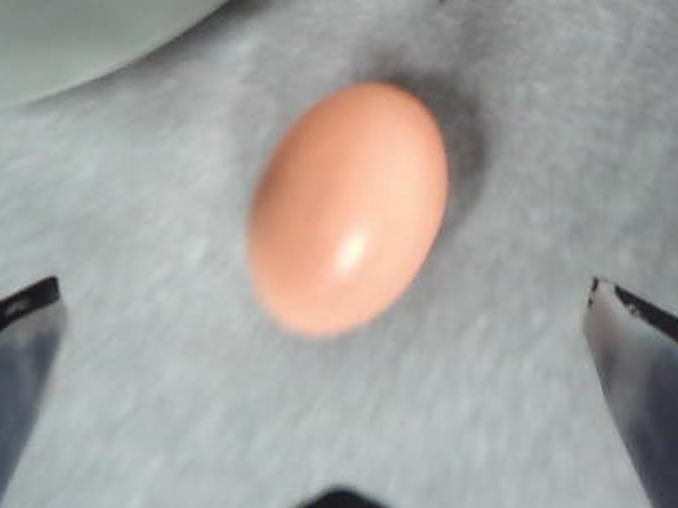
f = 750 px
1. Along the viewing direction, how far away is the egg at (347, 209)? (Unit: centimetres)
16.3 cm
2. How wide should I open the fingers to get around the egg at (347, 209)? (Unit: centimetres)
4.2 cm
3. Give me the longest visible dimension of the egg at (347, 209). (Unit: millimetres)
61 mm
